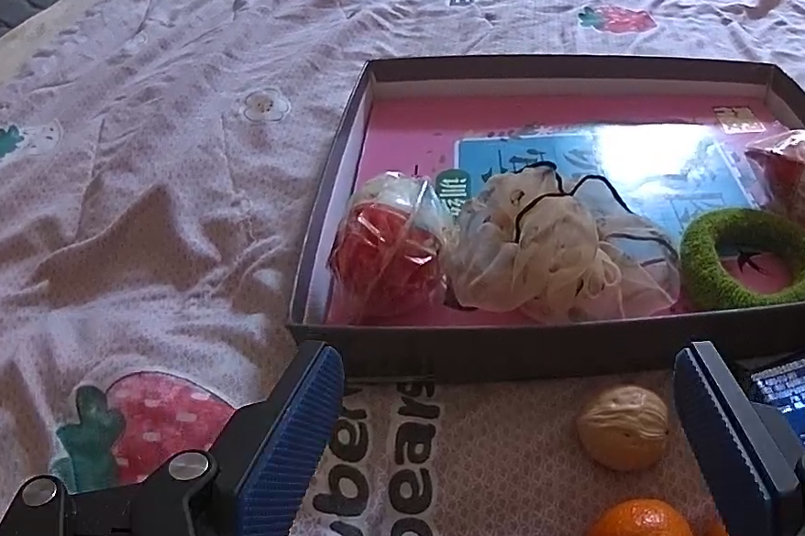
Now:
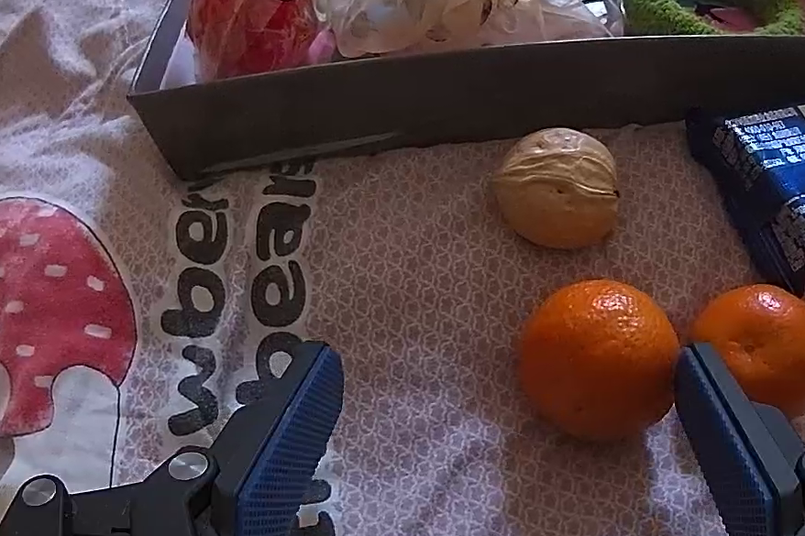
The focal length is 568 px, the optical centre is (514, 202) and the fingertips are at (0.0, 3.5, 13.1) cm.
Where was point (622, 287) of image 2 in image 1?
[659, 505]
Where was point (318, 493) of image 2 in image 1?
out of view
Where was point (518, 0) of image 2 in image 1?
[604, 285]
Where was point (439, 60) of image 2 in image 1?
[543, 330]
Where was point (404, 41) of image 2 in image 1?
[514, 303]
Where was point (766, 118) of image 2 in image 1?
[783, 371]
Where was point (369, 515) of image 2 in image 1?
out of view
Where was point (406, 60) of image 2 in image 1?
[518, 329]
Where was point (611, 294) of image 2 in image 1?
[650, 513]
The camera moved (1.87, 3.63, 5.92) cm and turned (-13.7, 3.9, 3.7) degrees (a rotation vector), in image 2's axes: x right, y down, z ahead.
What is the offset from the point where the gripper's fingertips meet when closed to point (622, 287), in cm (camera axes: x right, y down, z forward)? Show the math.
Same point in image 1: (659, 505)
Lens distortion: too large to triangulate
Estimated depth ~ 13.3 cm
Right of the camera = (x - centre x) * depth / focal length = (622 - 514) * 13.3 / 568 = 2.5 cm
Down from the camera = (y - centre y) * depth / focal length = (287 - 202) * 13.3 / 568 = 2.0 cm
From the fingertips = (right, down, depth) - fingertips = (2.5, 2.0, 13.3) - (0.0, 3.5, 13.1) = (2.5, -1.5, 0.2) cm
Would closing now pinch that exact spot? maybe
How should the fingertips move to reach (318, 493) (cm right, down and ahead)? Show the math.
Same point in image 1: out of view, so can't triangulate
Estimated depth ~ 12.0 cm
Right of the camera ~ -4.8 cm
Down from the camera ~ 7.1 cm
From the fingertips = (right, down, depth) - fingertips = (-4.8, 7.1, 12.0) - (0.0, 3.5, 13.1) = (-4.8, 3.6, -1.1) cm
Would closing now pinch that exact spot? no
